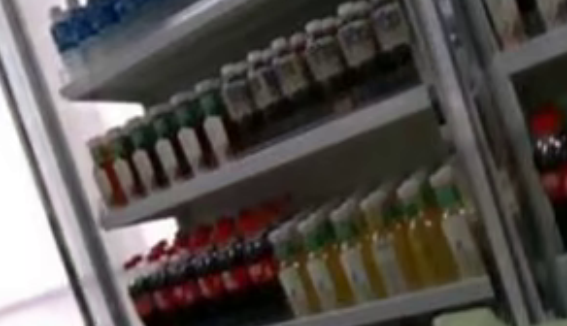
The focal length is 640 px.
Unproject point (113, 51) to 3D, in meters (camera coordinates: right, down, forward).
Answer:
(-0.418, -0.271, 1.583)

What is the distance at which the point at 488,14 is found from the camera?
1.13 m

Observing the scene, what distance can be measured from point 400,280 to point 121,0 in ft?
3.05

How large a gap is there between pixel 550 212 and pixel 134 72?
1.05m

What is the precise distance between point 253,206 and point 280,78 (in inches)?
17.91

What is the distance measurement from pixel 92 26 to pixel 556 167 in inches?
44.13

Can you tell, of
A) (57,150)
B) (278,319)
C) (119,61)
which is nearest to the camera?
(278,319)

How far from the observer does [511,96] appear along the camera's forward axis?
1.11m

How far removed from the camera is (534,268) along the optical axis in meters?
1.07

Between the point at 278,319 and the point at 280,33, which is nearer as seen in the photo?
the point at 278,319

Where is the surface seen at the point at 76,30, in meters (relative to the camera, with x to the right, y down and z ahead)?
(-0.519, -0.330, 1.616)

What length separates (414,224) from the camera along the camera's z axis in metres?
1.22

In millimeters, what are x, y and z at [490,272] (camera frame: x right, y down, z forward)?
(354, 189, 1102)

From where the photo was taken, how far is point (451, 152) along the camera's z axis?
1.07 meters

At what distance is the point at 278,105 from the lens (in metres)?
1.35

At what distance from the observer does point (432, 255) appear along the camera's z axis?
120.5 centimetres

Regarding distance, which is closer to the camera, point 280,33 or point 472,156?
point 472,156

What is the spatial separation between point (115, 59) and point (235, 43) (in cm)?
31.1

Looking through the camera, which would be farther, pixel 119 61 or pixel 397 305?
pixel 119 61

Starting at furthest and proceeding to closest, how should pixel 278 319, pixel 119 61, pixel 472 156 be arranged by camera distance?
pixel 119 61 > pixel 278 319 > pixel 472 156

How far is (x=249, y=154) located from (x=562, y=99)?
0.66m

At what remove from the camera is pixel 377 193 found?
1.28 meters

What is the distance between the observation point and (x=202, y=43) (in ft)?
5.26
